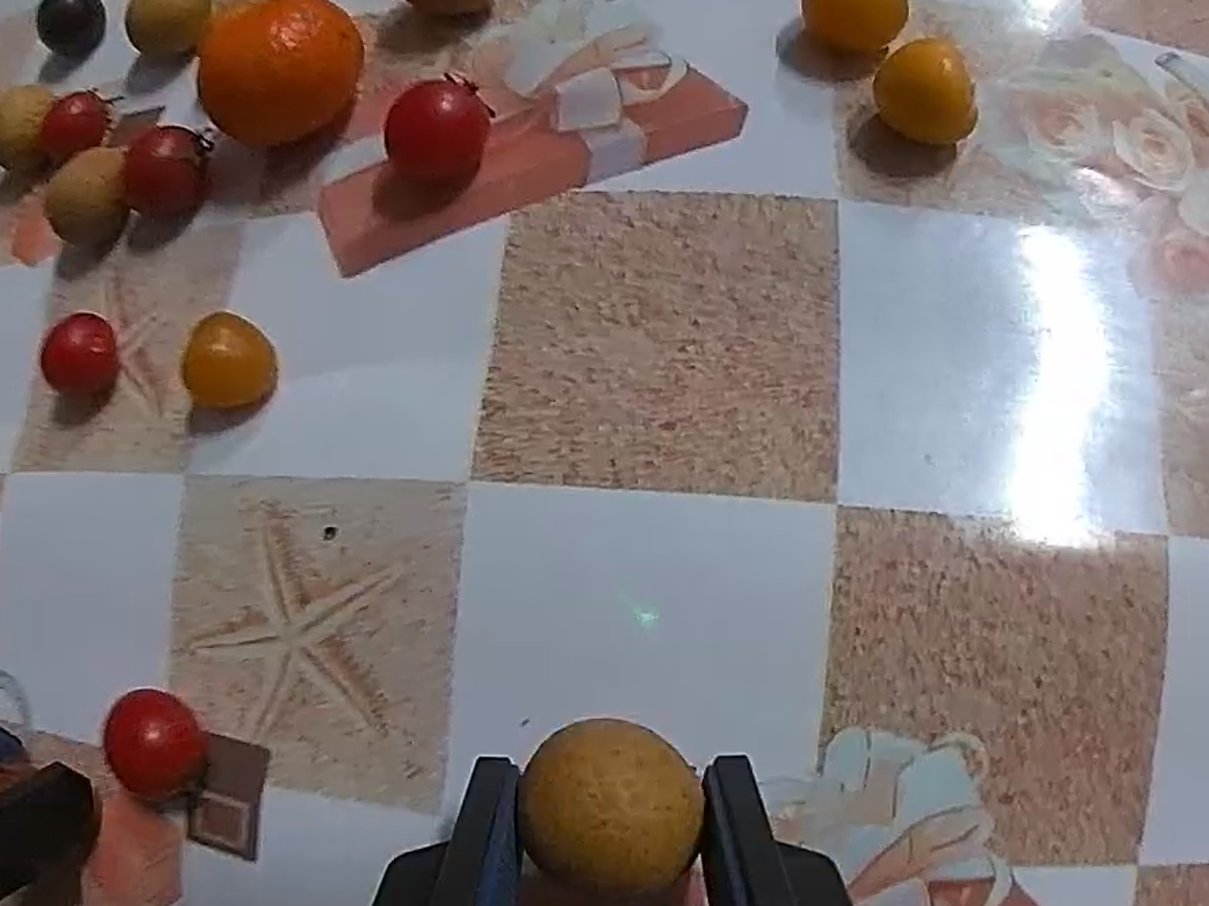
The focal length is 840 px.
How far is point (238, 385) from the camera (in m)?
0.155
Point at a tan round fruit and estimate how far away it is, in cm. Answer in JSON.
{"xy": [613, 804], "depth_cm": 10.4}
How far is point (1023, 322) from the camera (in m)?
0.142
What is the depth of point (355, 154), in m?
0.169
